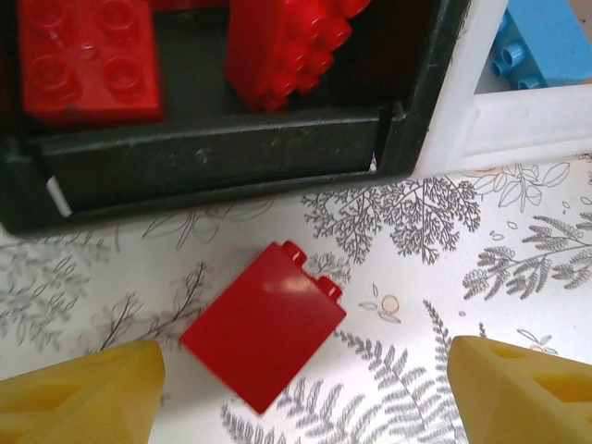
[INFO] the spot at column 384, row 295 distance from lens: 0.146 m
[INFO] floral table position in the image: column 519, row 259
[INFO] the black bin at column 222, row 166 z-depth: 0.100 m
